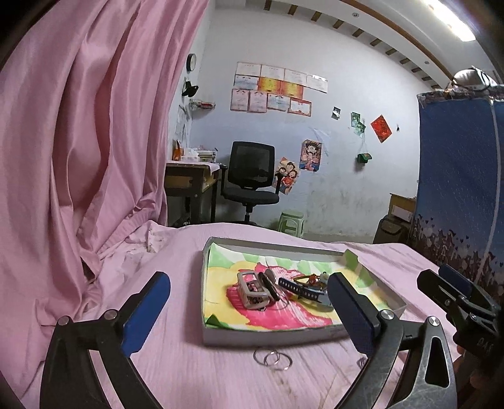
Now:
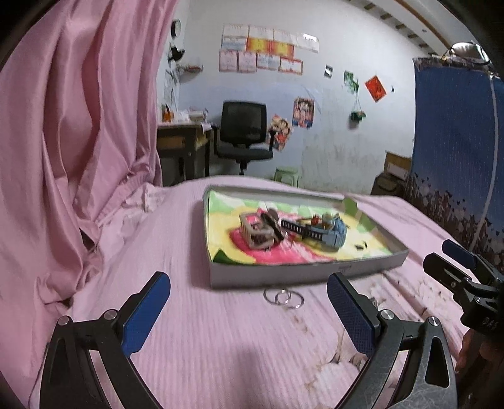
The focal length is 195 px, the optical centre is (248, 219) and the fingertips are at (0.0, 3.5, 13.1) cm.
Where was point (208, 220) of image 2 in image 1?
[206, 275]
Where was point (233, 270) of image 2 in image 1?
[225, 333]
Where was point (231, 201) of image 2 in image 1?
[231, 255]
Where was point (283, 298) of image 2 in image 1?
[272, 360]
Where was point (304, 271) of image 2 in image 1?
[295, 335]
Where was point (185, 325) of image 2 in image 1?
[175, 378]
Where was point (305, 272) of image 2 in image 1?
[296, 337]
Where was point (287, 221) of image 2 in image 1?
[285, 280]
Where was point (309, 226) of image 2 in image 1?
[305, 285]
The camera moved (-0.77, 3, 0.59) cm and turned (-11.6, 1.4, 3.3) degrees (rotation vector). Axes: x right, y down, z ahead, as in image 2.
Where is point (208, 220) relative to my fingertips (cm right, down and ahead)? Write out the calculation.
Match in image 1: (206, 275)
Lens distortion: too large to triangulate
Estimated depth ≈ 30.7 cm
Right of the camera ≈ -6.5 cm
Down from the camera ≈ 0.2 cm
From the fingertips = (right, down, depth) - fingertips = (-6.5, 0.2, 30.7) - (0.0, 3.5, 13.1) = (-6.5, -3.3, 17.6) cm
Is that point where the fingertips would close? no
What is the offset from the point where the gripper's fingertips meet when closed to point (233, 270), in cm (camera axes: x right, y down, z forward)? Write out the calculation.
Match in image 1: (225, 333)
Lens distortion: too large to triangulate
Estimated depth ≈ 17.9 cm
Right of the camera = (x - centre x) · depth / focal length = (233 - 248) · 17.9 / 195 = -1.4 cm
Down from the camera = (y - centre y) · depth / focal length = (270 - 219) · 17.9 / 195 = 4.7 cm
From the fingertips = (right, down, depth) - fingertips = (-1.4, 4.7, 17.9) - (0.0, 3.5, 13.1) = (-1.4, 1.2, 4.8) cm
Is that point where the fingertips would close? no
